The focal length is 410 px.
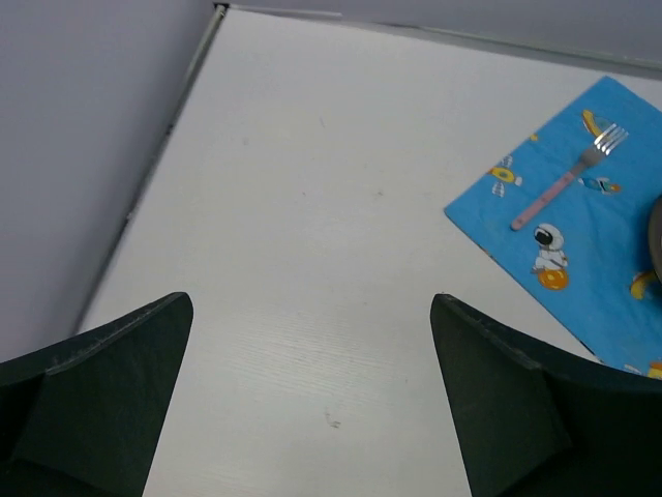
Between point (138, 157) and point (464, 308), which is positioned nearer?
point (464, 308)

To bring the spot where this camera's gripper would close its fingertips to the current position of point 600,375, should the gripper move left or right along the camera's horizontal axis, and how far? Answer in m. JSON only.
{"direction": "right", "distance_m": 0.056}

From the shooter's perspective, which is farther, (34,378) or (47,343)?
(47,343)

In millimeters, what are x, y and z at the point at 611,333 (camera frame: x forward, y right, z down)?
(432, 308, 85)

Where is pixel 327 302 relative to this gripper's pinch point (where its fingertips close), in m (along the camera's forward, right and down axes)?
(0.297, 0.006, 0.035)

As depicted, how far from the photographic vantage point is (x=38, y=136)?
1.273 ft

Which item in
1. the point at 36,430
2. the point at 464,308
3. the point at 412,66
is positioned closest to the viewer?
the point at 36,430

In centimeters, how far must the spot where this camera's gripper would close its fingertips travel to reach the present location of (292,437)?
29.6

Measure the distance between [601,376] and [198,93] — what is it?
0.590m

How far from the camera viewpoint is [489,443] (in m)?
0.098

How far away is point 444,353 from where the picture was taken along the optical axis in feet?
0.443

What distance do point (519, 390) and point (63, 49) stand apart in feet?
1.621

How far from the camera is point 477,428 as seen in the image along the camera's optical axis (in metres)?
0.106

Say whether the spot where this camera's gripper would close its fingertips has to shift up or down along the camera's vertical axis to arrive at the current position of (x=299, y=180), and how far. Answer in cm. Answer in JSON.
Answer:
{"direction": "up", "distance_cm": 11.0}

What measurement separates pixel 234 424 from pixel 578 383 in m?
0.389

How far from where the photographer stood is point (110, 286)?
1.487 ft

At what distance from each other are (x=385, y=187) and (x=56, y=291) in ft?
1.304

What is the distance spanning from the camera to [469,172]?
1.670ft

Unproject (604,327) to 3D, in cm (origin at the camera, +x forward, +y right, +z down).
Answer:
(43.5, 30.2, 7.9)

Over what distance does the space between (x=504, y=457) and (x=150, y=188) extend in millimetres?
501

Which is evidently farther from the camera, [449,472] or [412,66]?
[412,66]

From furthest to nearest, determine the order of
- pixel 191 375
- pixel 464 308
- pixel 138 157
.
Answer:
pixel 138 157, pixel 191 375, pixel 464 308

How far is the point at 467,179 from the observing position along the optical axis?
1.657 feet

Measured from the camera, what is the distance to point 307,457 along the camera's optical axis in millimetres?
389

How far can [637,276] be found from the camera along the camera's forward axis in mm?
456

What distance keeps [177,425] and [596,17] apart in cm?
76.2

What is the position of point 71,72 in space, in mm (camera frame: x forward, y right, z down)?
(413, -264, -188)
